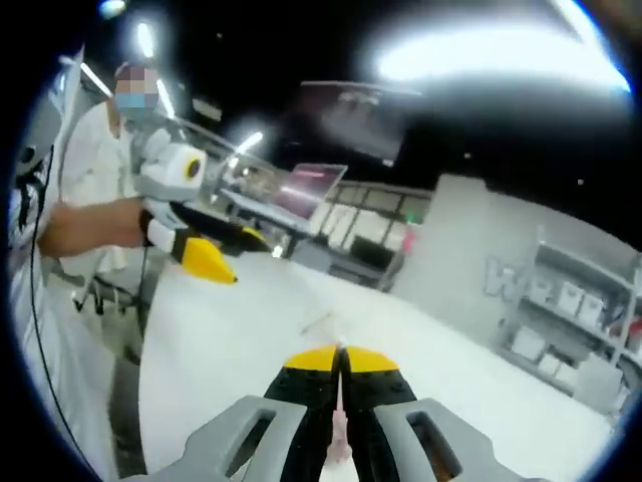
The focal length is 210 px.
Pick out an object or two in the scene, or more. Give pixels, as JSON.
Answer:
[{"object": "bag", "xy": [338, 422]}]

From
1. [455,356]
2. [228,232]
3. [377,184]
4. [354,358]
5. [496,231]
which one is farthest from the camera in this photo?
[377,184]

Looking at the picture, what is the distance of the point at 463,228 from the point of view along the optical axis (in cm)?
273.3

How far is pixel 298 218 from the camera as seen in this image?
71.3 cm

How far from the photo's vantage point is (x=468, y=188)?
9.141 ft

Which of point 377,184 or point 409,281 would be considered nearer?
point 409,281

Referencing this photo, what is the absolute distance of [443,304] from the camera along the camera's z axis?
2.656 metres

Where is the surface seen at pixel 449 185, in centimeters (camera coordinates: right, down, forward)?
(188.2, -103.5, 299.8)

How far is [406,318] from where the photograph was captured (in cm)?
71.7

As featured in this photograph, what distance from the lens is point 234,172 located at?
4341 millimetres

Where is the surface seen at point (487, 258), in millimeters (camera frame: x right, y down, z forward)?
(2128, 136, 2417)

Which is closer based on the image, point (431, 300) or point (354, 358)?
point (354, 358)

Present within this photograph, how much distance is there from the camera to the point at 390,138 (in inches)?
24.56

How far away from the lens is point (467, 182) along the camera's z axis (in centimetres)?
281.2

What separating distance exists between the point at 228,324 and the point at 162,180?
17.9cm

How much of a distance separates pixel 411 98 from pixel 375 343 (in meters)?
0.801

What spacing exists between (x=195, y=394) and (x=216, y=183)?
5.089 m

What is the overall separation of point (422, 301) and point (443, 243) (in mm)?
919
